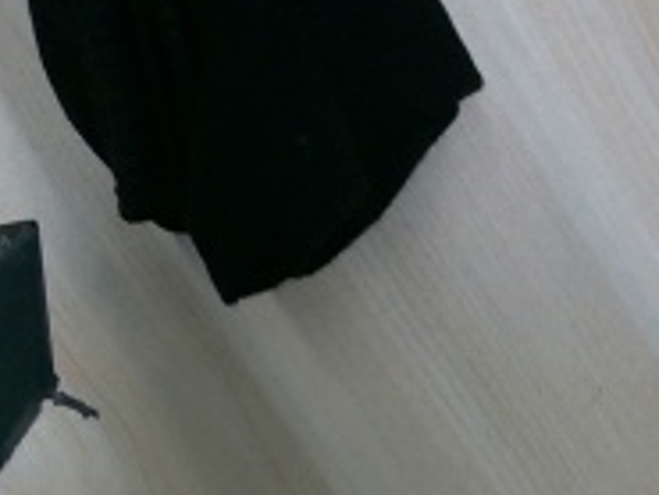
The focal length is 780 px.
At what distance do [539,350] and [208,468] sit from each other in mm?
78

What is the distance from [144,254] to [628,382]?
0.379 feet

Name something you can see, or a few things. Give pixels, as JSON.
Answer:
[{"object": "cloth", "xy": [233, 30]}]

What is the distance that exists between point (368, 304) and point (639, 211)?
0.232 ft

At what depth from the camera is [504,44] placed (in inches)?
7.05

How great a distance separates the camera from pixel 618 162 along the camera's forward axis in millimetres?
185

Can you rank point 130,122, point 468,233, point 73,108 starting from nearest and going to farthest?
1. point 130,122
2. point 73,108
3. point 468,233

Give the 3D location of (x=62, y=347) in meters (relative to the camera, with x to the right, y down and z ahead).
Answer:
(-0.054, 0.020, 0.156)

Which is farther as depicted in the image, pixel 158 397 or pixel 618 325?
pixel 618 325

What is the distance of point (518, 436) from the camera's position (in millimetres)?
178

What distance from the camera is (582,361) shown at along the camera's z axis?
18.2 cm

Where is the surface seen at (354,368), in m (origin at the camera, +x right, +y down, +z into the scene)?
(0.005, 0.026, 0.170)

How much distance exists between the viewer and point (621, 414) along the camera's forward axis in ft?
0.605

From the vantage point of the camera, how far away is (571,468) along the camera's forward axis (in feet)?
0.595

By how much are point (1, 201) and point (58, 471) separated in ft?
0.181

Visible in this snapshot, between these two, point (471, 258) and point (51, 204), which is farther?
point (471, 258)

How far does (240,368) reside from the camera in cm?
16.4

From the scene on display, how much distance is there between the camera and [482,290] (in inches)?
6.96
